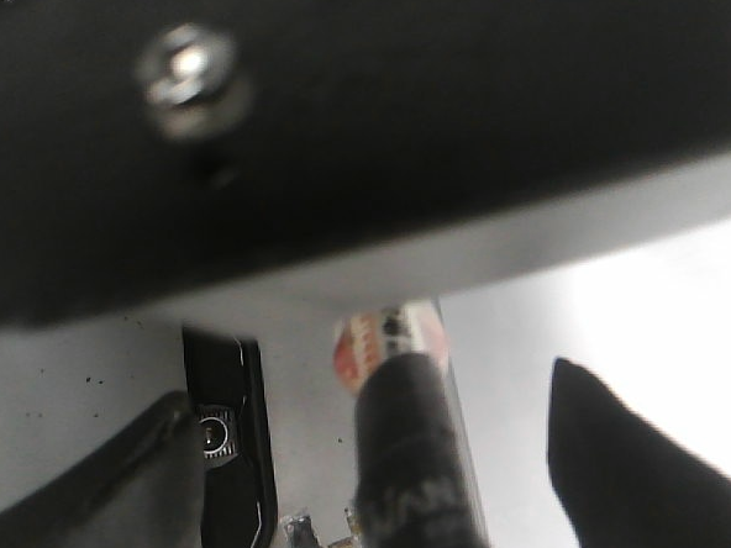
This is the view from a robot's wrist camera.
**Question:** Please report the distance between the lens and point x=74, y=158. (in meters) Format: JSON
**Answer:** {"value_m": 0.099}

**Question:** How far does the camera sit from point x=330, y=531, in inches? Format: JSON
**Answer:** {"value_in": 40.9}

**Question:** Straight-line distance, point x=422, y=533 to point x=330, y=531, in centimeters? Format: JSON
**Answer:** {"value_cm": 100.5}

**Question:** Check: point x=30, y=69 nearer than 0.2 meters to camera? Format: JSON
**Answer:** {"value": true}

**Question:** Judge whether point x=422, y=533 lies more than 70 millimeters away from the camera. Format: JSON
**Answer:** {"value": true}

